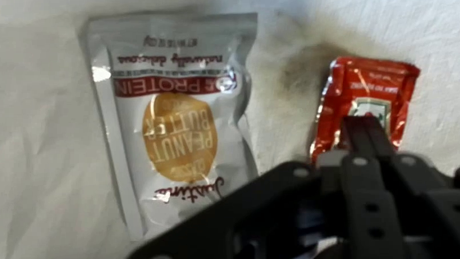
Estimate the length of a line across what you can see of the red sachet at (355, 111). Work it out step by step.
Real span ≈ 3.9 cm
Endpoints: (320, 102), (405, 125)
Span in pixels = √((405 - 320)² + (125 - 102)²) = 88 px
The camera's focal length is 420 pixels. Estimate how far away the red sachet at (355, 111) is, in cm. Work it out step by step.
Depth = focal length · real span / span in pixels = 420 · 3.9 / 88 = 18.6 cm
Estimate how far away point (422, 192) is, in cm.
10.9
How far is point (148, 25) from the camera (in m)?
0.170
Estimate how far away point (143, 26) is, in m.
0.170
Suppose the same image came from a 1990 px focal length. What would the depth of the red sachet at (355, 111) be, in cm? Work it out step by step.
Depth = focal length · real span / span in pixels = 1990 · 3.9 / 88 = 88.2 cm
